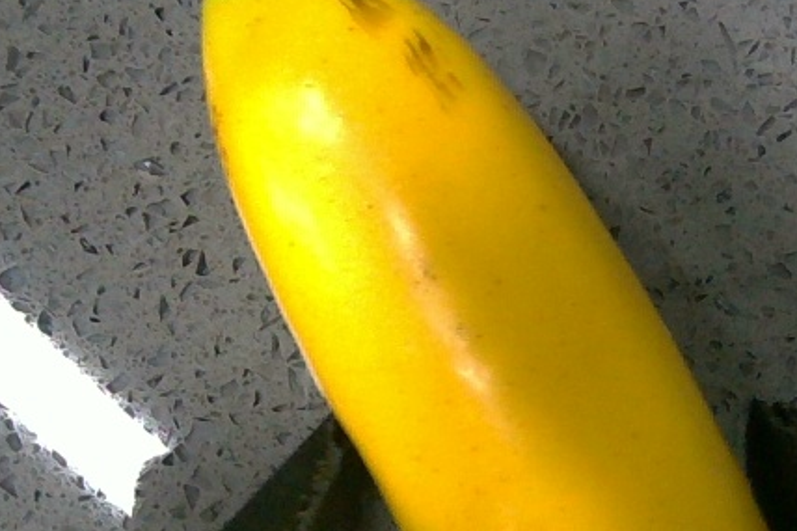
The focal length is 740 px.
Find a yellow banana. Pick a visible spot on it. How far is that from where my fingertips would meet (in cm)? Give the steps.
Where the fingertips would meet: at (528, 423), depth ≈ 10.0 cm
Yellow banana: at (492, 354), depth ≈ 7.3 cm
Forward = object depth - fingertip depth = 7.3 - 10.0 = -2.7 cm
Right of the fingertips ≈ -0.6 cm
Down from the fingertips ≈ -1.3 cm
Total distance = sqrt(forward^2 + right^2 + down^2) = sqrt((-2.7)^2 + (-0.6)^2 + (-1.3)^2) = 3.1 cm
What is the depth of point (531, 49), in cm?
12.6
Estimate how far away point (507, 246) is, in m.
0.075
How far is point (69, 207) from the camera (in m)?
0.111
